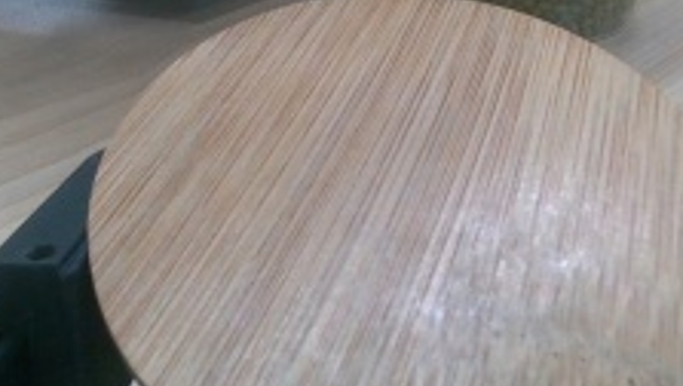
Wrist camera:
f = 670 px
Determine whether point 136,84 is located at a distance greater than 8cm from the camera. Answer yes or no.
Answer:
yes
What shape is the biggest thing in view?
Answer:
It has a round outline and a flat face.
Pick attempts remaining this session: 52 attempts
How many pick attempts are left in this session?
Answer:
52 attempts
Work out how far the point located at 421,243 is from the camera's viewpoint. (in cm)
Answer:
6.4cm
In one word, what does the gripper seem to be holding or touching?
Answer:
Disc
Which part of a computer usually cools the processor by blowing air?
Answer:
The fan
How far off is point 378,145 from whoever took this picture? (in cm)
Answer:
7.0cm
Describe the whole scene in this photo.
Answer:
A large, round, light brown piece with fine wood-like stripes fills most of the view, with a shiny patch towards the lower right. A dark gripper part shows at the left edge. Behind it are a pale wood-look surface and blurry dark and greenish things at the top.
